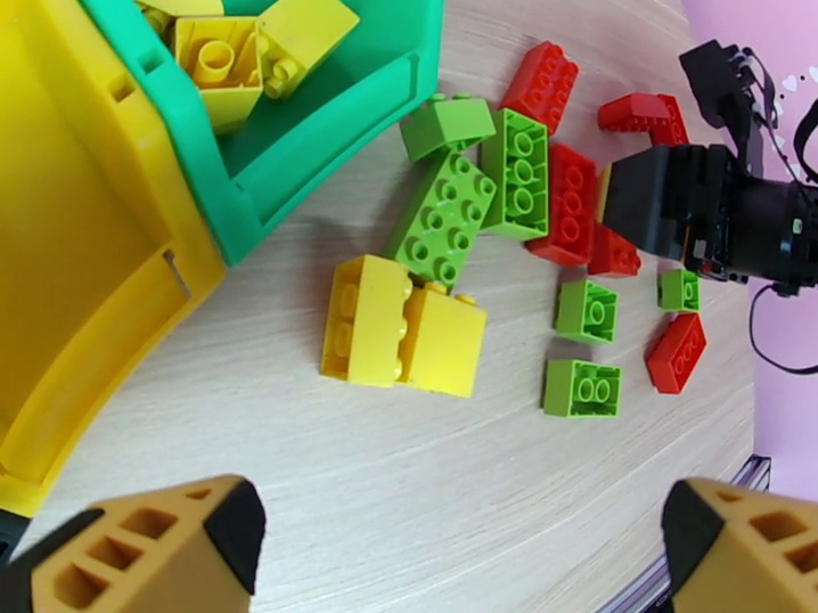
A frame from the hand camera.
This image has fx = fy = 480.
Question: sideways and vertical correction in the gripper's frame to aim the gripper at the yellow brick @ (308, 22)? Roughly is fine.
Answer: Left 6 centimetres, up 10 centimetres.

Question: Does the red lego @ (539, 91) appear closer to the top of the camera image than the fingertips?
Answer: Yes.

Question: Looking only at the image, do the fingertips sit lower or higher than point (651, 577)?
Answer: Higher.

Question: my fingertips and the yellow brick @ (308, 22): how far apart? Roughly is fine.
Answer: 18 centimetres.

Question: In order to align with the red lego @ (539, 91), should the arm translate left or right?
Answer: Right.

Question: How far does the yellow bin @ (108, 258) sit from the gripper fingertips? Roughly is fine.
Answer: 15 centimetres.

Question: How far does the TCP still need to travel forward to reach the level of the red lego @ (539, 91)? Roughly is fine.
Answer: 22 centimetres.

